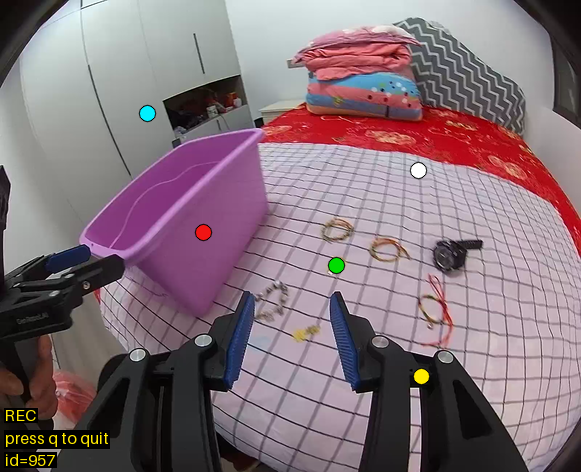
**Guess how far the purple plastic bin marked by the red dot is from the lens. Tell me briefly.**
Depth: 29.8 centimeters.

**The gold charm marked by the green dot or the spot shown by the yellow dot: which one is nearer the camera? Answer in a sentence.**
The nearer one is the spot shown by the yellow dot.

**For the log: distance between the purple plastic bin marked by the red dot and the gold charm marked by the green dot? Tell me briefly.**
About 22.4 centimeters, straight-line.

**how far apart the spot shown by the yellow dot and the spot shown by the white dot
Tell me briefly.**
Roughly 66.9 centimeters in a straight line.

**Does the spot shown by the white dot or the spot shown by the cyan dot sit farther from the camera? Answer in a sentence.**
The spot shown by the cyan dot is deeper.

